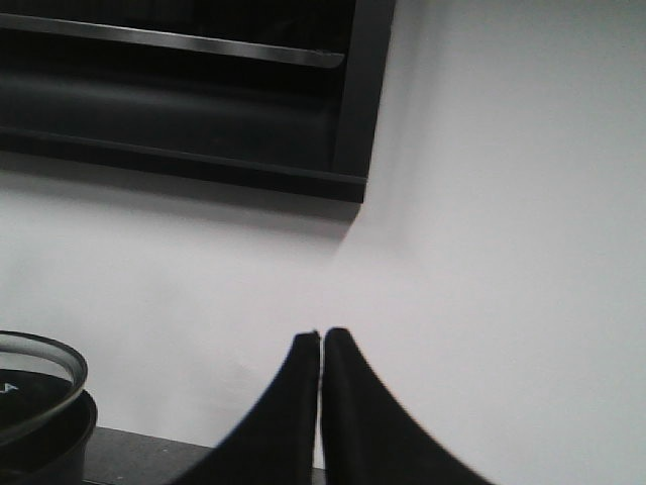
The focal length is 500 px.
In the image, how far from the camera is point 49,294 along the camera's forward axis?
1.852 ft

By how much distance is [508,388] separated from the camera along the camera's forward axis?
0.539 meters

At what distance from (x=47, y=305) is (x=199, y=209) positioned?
0.686 feet

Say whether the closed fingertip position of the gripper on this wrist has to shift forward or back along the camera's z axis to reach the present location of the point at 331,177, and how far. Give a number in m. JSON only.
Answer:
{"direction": "forward", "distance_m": 0.333}

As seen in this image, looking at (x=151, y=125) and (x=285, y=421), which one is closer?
(x=285, y=421)

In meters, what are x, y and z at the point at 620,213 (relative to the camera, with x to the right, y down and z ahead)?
(0.305, -0.017, 0.509)

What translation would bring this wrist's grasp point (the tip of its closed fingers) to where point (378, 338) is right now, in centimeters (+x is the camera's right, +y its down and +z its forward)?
(6.0, 8.5, 42.3)

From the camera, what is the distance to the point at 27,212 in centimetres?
55.7

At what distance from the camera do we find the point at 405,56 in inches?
19.70

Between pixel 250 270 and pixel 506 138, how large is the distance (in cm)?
29.8

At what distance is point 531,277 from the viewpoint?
1.716ft

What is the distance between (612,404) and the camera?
0.536 metres

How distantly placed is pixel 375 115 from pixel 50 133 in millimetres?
311

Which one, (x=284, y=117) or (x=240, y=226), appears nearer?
(x=284, y=117)

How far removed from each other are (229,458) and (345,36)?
18.51 inches

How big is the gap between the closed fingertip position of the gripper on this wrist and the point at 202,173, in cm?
38.1

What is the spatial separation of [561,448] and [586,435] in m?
0.030

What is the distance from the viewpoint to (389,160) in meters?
0.516

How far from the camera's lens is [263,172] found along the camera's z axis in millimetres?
456

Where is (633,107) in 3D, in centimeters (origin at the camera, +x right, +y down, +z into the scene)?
(30.8, -12.1, 49.2)

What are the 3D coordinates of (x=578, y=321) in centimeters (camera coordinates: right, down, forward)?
(27.2, 9.6, 52.7)

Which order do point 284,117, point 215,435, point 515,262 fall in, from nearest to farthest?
point 284,117
point 515,262
point 215,435

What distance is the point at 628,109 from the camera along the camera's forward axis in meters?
0.493

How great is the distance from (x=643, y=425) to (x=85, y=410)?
55.2 centimetres

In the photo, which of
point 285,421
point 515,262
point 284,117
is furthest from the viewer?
point 515,262

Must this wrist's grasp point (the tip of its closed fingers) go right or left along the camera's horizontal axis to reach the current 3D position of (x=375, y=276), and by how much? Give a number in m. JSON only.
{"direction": "right", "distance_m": 0.057}
